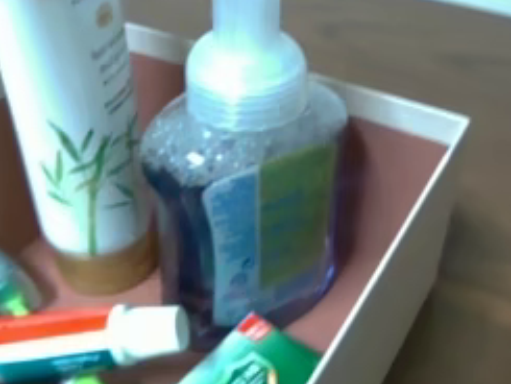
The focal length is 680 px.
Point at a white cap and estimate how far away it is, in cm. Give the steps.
Pixel: (149, 330)
Endpoints: (112, 338), (186, 322)
Apparent span = √((186 − 112)² + (338 − 322)²) = 76 px
True span ≈ 2.6 cm
Distance = focal length × true span / apparent span = 680 × 2.6 / 76 = 23.3 cm
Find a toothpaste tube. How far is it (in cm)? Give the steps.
Pixel: (55, 345)
Endpoints: (34, 316), (41, 378)
Apparent span = √((41 − 34)² + (378 − 316)²) = 62 px
True span ≈ 2.2 cm
Distance = focal length × true span / apparent span = 680 × 2.2 / 62 = 24.1 cm
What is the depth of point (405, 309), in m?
0.271
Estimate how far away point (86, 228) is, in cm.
28.3
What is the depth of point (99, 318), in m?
0.237
